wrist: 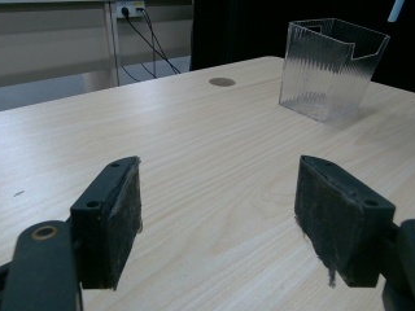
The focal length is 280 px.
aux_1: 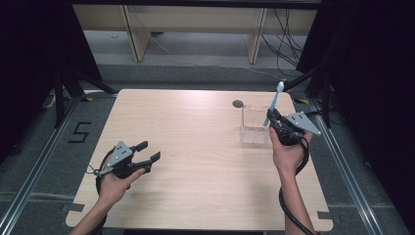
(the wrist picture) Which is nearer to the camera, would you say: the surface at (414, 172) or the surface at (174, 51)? The surface at (414, 172).
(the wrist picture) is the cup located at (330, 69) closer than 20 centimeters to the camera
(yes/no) No.
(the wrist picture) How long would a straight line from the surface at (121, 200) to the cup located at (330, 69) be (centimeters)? 34.8 centimeters.
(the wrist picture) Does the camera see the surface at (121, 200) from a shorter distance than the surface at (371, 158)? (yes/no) Yes.
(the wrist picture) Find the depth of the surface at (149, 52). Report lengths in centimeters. 169.9 centimeters.
